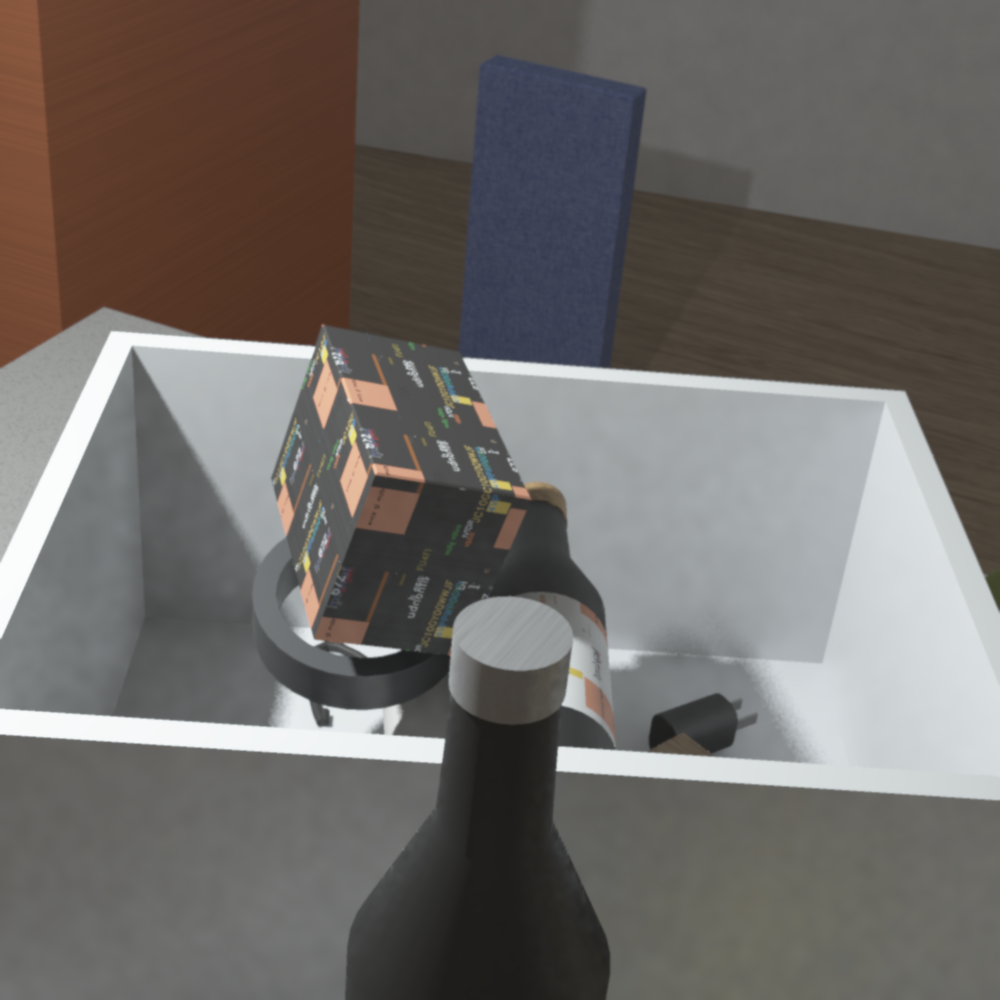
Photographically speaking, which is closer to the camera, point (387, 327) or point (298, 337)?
point (298, 337)

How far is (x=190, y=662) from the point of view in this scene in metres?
0.844

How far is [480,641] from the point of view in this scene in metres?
0.392

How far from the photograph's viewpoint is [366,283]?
344.7 cm

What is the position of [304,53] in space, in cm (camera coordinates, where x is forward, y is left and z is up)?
(179.5, 22.0, 50.3)

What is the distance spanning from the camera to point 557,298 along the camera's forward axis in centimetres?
277.4

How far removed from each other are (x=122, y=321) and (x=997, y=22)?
117.85 inches

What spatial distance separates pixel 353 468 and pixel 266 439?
183 millimetres

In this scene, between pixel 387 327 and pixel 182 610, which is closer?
pixel 182 610

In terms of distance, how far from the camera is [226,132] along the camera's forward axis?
5.561ft

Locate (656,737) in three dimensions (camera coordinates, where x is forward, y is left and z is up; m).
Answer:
(0.802, -0.079, -0.120)

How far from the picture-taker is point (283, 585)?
738 millimetres

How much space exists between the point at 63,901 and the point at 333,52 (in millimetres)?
1434

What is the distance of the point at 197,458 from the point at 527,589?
219 millimetres

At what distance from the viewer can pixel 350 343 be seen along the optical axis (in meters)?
0.701

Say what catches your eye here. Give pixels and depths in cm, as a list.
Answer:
- box (393, 492): 62.3 cm

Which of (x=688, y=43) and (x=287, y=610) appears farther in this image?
(x=688, y=43)

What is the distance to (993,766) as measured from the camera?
60.9 centimetres
